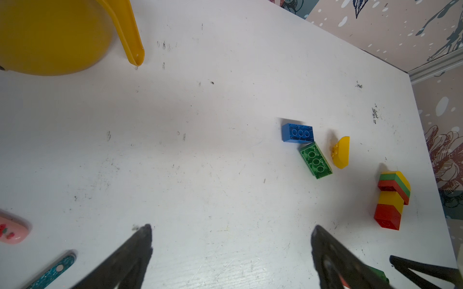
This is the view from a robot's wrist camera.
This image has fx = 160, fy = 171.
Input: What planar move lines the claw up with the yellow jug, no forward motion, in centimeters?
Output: Left: 17.0 cm, up: 10.4 cm
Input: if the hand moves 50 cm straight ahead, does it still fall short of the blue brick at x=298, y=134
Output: No
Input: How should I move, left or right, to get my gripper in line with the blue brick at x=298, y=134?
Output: Right
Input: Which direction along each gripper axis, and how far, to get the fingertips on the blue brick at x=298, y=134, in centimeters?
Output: Right: 13.5 cm, down: 4.5 cm, forward: 23.2 cm
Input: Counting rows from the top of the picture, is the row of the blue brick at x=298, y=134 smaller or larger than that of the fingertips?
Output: Smaller
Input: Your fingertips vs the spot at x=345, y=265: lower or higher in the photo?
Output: Higher
